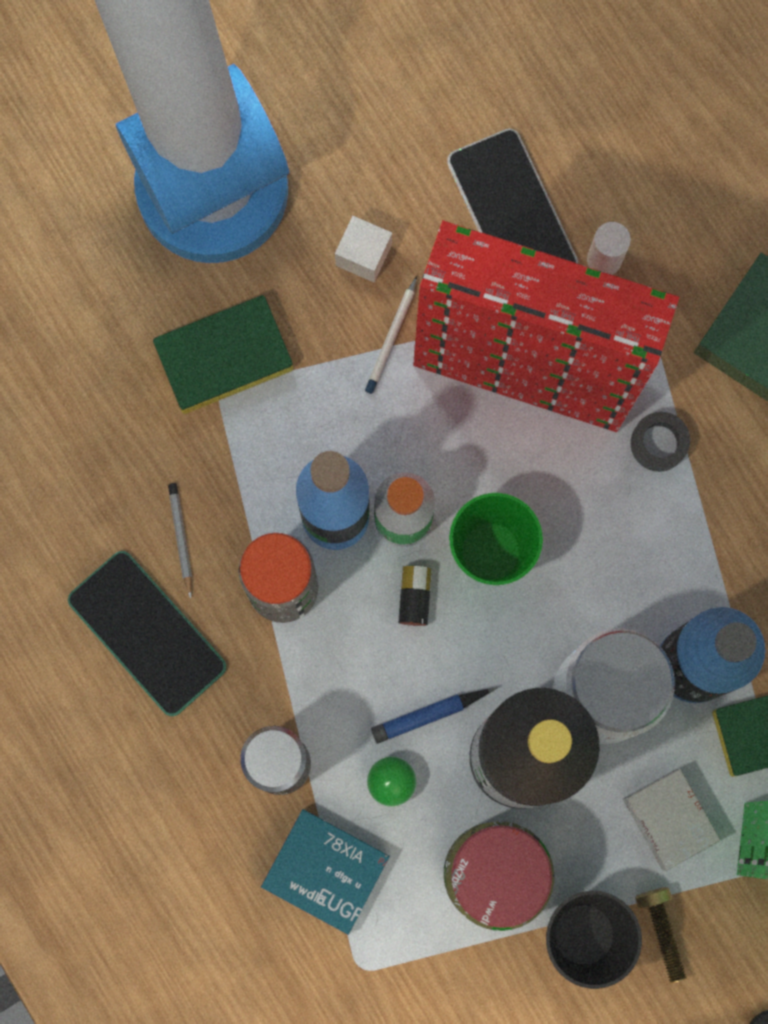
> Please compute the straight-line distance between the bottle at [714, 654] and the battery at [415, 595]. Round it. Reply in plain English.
About 0.3 m, straight-line.
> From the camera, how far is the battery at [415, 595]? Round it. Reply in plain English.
1.8 m, roughly.
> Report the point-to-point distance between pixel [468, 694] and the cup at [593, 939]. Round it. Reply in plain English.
About 0.2 m, straight-line.
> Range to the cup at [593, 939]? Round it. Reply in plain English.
Depth: 1.7 m.
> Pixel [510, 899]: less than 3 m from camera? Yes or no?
yes
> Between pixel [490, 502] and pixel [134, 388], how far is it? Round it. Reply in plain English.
Somewhere around 0.3 m.
